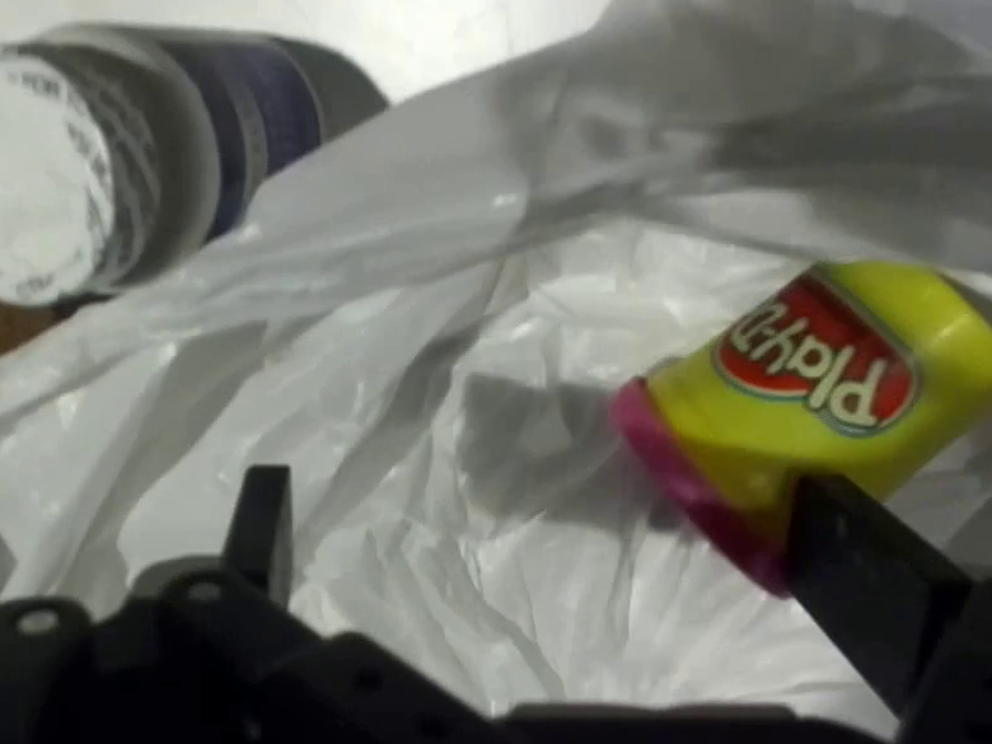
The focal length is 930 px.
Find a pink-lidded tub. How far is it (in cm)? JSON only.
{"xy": [936, 354], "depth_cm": 15.0}
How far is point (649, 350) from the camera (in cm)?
20.0
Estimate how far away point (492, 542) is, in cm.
22.2
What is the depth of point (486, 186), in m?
0.157
